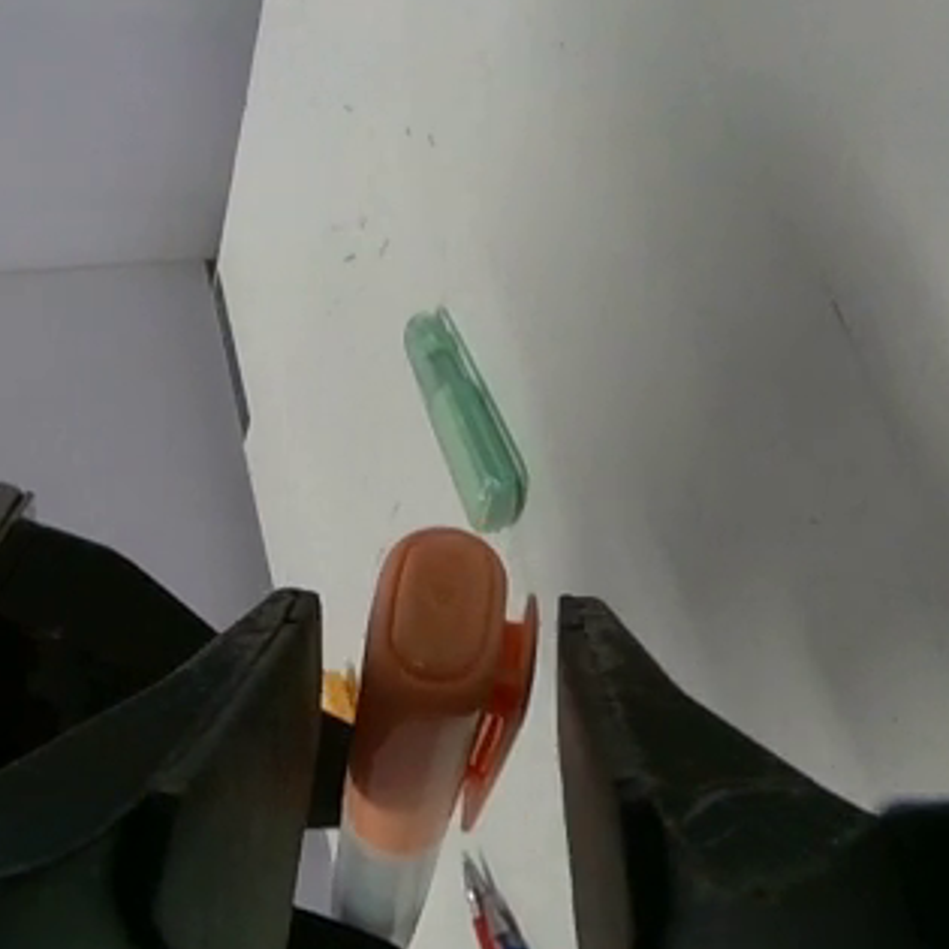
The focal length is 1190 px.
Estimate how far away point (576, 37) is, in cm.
29.3
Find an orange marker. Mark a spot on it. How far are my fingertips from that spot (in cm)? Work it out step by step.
Where the fingertips would meet: at (434, 620), depth ≈ 14.9 cm
Orange marker: at (450, 670), depth ≈ 12.7 cm
Forward = object depth - fingertip depth = 12.7 - 14.9 = -2.2 cm
Right of the fingertips ≈ 0.2 cm
Down from the fingertips ≈ 0.3 cm
Distance = √(forward² + right² + down²) = √((-2.2)² + 0.2² + 0.3²) = 2.2 cm
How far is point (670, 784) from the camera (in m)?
0.085
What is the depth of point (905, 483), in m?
0.208
